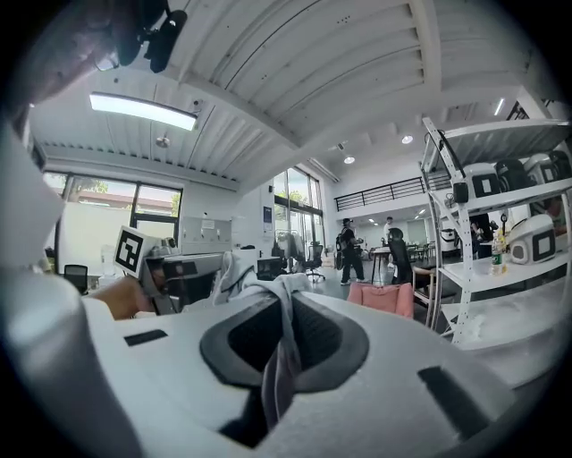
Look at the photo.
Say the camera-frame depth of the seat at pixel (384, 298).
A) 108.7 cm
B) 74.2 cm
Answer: A)
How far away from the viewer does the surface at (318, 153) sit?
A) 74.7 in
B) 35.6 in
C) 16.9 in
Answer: A)
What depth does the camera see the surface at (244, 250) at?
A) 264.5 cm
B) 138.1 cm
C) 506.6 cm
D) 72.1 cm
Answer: A)
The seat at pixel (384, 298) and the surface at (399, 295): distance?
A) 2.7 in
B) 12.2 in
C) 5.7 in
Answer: C)
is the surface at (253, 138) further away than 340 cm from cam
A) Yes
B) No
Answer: B)
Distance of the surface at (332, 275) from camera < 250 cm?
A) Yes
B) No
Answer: B)
